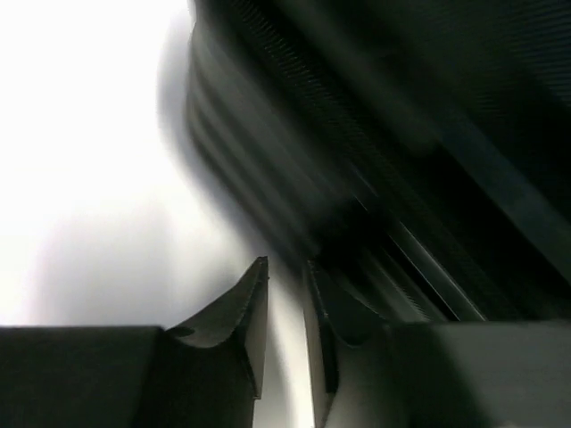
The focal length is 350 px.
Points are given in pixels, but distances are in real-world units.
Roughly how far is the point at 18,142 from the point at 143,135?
0.185 feet

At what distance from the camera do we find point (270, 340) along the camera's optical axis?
0.577 ft

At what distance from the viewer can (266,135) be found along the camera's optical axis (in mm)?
133

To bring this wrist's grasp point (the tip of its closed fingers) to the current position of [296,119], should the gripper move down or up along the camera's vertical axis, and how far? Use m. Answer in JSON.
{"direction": "up", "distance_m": 0.055}

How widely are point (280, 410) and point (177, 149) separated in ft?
0.483

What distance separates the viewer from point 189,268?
17.3 cm

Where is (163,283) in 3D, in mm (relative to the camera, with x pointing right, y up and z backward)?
(-58, -31, -165)

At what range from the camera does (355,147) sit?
0.112m

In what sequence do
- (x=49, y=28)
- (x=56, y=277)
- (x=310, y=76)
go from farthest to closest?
(x=49, y=28) > (x=56, y=277) > (x=310, y=76)

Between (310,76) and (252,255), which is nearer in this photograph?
(310,76)

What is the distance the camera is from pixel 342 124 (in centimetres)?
11.2

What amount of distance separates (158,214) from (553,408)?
174 millimetres

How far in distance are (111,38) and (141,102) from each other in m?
0.051

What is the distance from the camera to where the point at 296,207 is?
5.44 inches

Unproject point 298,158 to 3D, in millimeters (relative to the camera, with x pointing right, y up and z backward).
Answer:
(4, 22, -126)

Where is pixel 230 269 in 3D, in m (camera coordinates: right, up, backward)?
(-0.029, -0.027, -0.181)

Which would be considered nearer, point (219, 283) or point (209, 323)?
point (209, 323)

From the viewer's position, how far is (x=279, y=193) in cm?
14.3

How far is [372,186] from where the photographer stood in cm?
11.1

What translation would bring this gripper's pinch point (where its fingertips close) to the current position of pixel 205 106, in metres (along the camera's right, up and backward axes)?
(-0.032, 0.069, 0.000)

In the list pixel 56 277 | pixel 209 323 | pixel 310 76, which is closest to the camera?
pixel 209 323

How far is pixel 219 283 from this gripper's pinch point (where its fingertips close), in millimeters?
42

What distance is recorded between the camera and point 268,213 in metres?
0.158

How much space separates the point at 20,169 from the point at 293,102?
5.29 inches

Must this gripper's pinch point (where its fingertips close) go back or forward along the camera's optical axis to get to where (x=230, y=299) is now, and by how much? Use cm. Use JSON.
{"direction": "back", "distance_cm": 5.0}

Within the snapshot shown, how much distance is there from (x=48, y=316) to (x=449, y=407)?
6.30 inches

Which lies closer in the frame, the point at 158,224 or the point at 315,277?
the point at 315,277
